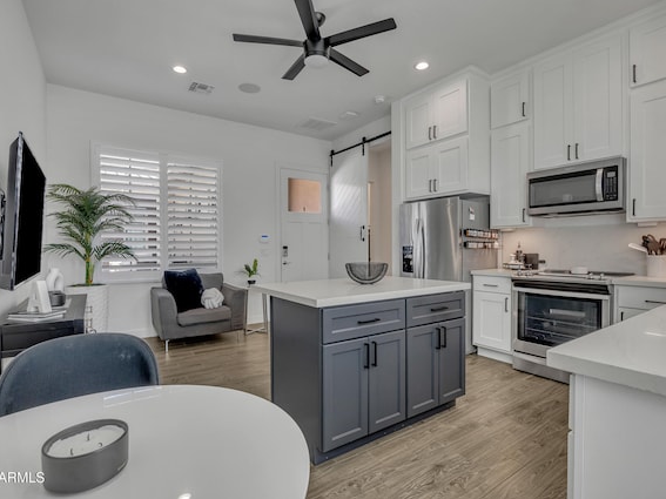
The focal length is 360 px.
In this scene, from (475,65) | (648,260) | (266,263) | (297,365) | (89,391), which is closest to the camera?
(89,391)

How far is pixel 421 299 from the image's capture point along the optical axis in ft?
7.49

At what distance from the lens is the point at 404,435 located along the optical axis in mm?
2218

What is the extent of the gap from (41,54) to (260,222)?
2.98m

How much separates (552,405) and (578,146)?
7.24 ft

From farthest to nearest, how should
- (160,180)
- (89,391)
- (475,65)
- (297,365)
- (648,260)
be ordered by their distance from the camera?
(160,180) > (475,65) > (648,260) > (297,365) > (89,391)

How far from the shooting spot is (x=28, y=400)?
107cm

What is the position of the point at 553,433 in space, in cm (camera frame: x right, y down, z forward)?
(138, 115, 221)

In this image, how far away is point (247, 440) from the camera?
73cm

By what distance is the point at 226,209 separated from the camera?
5.14 meters

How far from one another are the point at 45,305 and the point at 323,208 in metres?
4.46

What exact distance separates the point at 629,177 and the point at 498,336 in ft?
5.76

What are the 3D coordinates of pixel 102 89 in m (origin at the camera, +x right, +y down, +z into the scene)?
(-2.67, -1.86, 4.16)

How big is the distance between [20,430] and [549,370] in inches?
140

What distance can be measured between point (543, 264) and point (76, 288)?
4754 millimetres

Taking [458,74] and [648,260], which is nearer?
[648,260]

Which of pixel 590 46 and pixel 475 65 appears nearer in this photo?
pixel 590 46

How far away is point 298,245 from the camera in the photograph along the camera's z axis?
5.80 metres

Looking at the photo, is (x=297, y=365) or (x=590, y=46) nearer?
(x=297, y=365)

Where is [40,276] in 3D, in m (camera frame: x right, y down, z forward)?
(-3.01, 0.28, 3.70)

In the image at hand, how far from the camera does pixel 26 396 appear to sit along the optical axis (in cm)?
107

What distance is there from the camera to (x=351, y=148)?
561 cm

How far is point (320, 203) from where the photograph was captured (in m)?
6.03
